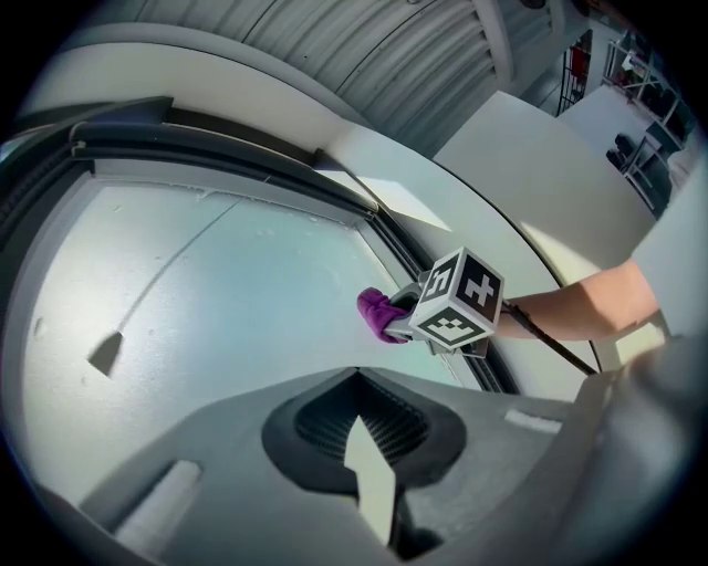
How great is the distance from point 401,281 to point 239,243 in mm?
430

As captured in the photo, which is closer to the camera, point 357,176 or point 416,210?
point 416,210

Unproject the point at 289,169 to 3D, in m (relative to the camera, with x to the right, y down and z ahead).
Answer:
(-0.165, -0.280, 0.334)

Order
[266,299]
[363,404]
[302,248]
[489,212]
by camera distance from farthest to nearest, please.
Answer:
1. [489,212]
2. [302,248]
3. [266,299]
4. [363,404]

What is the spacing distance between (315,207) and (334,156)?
0.639 m

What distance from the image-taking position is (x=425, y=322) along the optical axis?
164 millimetres

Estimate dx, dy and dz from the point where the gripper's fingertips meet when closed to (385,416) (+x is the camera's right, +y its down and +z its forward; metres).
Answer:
(0.007, 0.017, -0.033)

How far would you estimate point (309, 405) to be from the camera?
0.063 meters

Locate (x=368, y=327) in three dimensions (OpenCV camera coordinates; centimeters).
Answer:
(2.1, 8.2, 32.4)

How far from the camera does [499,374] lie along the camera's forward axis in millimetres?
358

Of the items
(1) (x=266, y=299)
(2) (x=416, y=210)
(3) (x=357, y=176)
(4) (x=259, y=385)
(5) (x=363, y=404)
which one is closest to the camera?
(5) (x=363, y=404)

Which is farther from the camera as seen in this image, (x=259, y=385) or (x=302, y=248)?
(x=302, y=248)

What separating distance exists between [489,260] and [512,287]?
0.106m

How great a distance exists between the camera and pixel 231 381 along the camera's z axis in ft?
0.445

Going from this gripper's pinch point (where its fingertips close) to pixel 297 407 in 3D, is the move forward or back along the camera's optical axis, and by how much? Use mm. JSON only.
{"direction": "back", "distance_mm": 51}

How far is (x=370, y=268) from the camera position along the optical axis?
1.590 ft

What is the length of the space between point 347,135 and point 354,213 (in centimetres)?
65.6

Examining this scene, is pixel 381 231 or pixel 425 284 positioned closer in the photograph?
pixel 425 284

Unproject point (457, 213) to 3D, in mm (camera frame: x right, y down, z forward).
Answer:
(319, -234, 466)

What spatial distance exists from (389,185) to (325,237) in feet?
1.297

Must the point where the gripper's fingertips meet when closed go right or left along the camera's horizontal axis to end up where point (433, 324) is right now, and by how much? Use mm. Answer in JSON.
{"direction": "right", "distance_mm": 69}

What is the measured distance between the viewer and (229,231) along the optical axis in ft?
0.807

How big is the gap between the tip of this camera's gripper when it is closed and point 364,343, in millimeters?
190

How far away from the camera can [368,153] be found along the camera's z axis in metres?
0.672

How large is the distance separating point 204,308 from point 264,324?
0.259ft

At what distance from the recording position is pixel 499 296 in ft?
0.456

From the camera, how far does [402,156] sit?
0.567 meters
